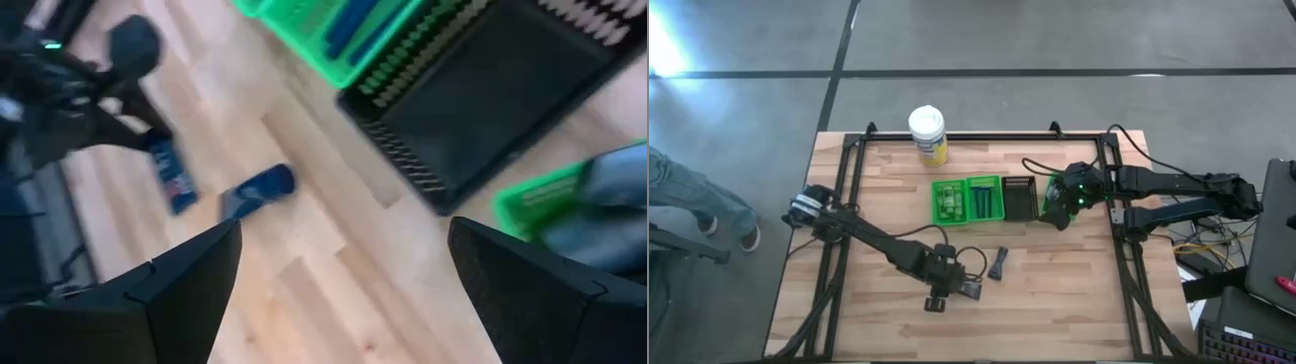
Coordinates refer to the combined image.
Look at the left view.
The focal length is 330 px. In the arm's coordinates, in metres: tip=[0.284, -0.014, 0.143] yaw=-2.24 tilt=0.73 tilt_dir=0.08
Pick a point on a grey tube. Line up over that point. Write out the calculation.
Grey tube: pixel (612, 192)
Going straight down, the gripper lands at: (444, 233)
Error right in the picture ≈ 0.083 m
Error up in the picture ≈ 0.018 m
Picture right, in the arm's axes = (cos(yaw), sin(yaw)) = (cos(-2.24), sin(-2.24)) = (-0.620, -0.784)
Picture up, in the arm's axes = (-sin(yaw), cos(yaw)) = (0.784, -0.620)
Move = error right * picture right + error up * picture up = 0.083 * (-0.620, -0.784) + 0.018 * (0.784, -0.620) = (-0.037, -0.076) m
New position = tip + move = (0.284, -0.014) + (-0.037, -0.076) = (0.247, -0.090) m
Length of the move = sqrt((-0.037)^2 + (-0.076)^2) = 0.085 m
Lined up before moving (within 0.02 m)? 0.085 >= 0.02, so no
